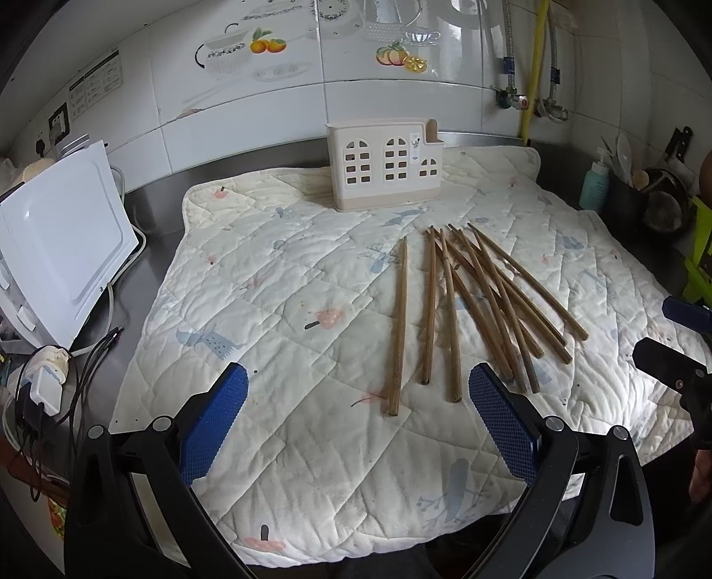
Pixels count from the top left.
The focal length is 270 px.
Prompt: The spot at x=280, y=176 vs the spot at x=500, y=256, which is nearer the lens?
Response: The spot at x=500, y=256 is closest.

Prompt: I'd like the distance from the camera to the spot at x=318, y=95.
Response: Roughly 408 mm from the viewpoint.

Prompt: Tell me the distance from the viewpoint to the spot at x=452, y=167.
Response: About 503 mm.

